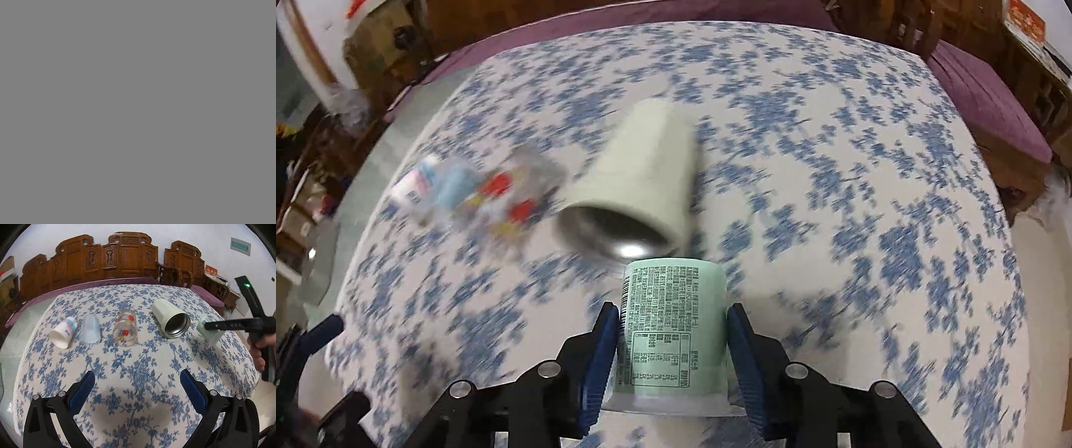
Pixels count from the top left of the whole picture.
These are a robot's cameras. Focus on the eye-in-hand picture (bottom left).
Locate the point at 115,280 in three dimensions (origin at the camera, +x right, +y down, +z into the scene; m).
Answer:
(-0.253, -0.677, 1.026)

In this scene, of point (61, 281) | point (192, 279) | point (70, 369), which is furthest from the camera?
point (61, 281)

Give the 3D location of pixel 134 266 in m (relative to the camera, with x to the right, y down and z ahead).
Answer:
(-0.041, -0.908, 1.054)

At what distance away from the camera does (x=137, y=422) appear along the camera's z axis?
159 millimetres

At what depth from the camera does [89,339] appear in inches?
10.65

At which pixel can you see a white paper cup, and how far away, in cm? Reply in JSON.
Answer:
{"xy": [64, 333], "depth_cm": 23.6}

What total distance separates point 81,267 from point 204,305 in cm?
133.1

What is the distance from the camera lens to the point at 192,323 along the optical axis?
15.31 inches

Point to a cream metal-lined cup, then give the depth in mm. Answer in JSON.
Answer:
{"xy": [169, 318], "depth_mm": 262}

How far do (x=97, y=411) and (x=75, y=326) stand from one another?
0.253 m

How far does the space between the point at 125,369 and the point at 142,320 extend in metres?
0.198

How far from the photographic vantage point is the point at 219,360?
27.1 centimetres

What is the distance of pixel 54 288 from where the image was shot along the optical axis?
936mm

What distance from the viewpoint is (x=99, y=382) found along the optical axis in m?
0.212

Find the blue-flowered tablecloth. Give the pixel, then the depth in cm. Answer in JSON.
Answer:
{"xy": [138, 362], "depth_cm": 25.6}

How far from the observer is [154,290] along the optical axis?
583mm

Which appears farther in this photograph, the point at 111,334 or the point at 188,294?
the point at 188,294

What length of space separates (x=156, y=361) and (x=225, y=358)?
0.855 ft

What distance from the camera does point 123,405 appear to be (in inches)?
7.22

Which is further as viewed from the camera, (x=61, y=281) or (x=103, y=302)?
(x=61, y=281)

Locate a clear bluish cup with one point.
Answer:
(90, 331)
